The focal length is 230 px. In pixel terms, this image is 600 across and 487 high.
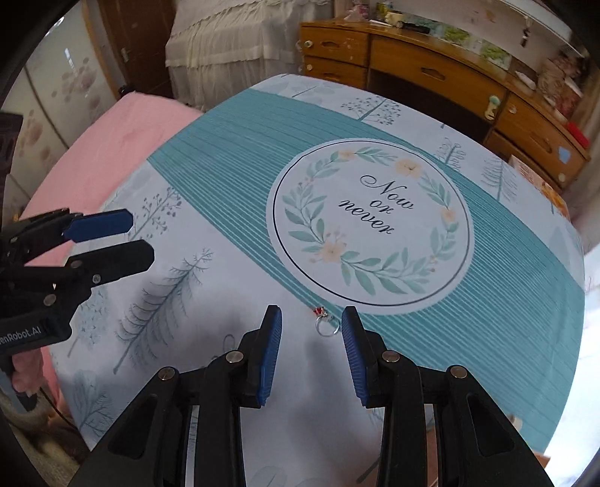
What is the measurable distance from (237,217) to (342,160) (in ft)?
0.411

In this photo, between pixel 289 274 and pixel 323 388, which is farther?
pixel 289 274

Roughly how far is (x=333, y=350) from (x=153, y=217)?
233mm

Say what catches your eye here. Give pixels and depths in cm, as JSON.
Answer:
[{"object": "red stone", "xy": [324, 323], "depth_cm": 16.0}, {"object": "printed tablecloth", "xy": [375, 210], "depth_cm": 20.0}]

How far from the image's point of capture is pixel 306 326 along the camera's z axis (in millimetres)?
160

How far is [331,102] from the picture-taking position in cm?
29.3

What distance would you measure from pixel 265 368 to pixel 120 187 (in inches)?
13.96

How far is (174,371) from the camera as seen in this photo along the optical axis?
0.067 meters

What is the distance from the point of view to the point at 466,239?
0.182 meters

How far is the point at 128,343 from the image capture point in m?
0.154

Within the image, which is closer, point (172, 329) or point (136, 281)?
point (172, 329)

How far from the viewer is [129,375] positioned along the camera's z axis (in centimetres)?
14.1

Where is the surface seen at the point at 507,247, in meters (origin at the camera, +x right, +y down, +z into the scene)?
(0.209, -0.011, 0.176)

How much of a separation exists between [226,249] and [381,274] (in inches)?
5.16

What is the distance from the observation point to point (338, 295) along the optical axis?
0.552 ft

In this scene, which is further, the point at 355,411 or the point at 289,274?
the point at 289,274

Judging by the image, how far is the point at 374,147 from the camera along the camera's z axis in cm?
24.0

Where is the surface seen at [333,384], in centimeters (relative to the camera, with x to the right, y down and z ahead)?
(1.6, 8.7, 14.0)
